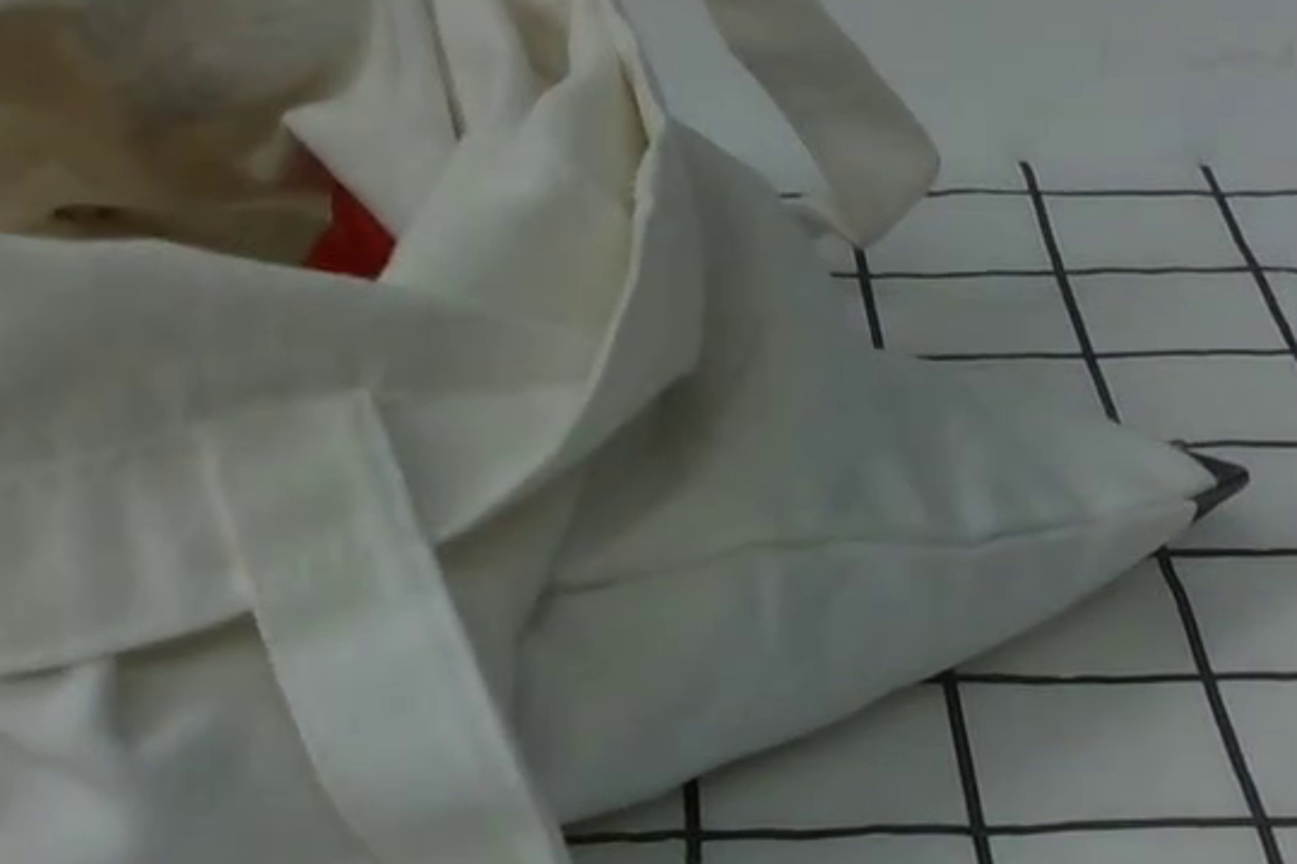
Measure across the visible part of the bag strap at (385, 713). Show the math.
True size ≈ 2.6 cm
Edge pixels: (303, 743), (487, 678)
Apparent size = √((487 − 303)² + (743 − 678)²) = 195 px
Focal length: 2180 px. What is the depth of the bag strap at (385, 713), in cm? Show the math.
Depth = focal length × true size ÷ apparent size = 2180 × 2.6 ÷ 195 = 29.1 cm
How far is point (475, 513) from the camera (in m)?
0.295
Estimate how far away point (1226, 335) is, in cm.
49.2
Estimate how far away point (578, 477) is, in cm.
32.0
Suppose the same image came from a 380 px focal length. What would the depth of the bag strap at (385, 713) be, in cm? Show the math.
Depth = focal length × true size ÷ apparent size = 380 × 2.6 ÷ 195 = 5.1 cm
